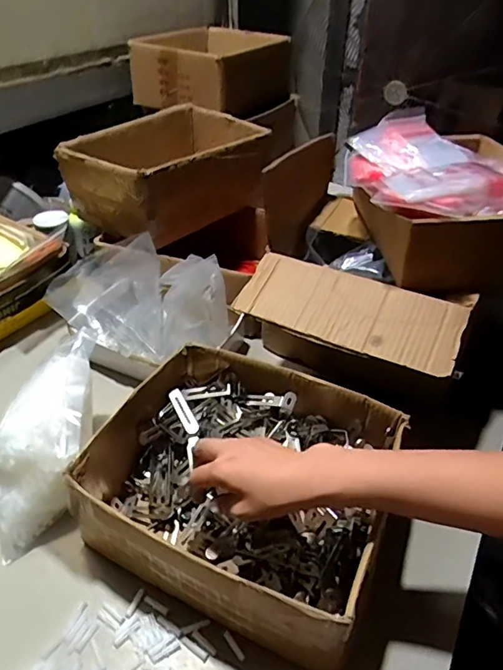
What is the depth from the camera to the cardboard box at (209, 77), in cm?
111.0
